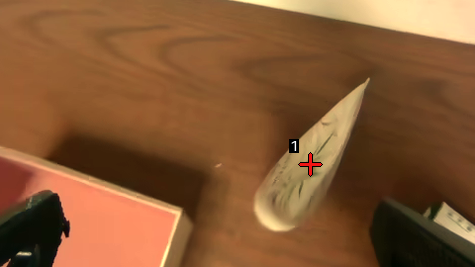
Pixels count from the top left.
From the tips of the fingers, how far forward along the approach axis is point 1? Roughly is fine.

The axial distance from the jaws to point 1 is 8 cm.

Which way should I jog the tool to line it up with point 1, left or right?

Relative to the gripper, point 1 is on the right.

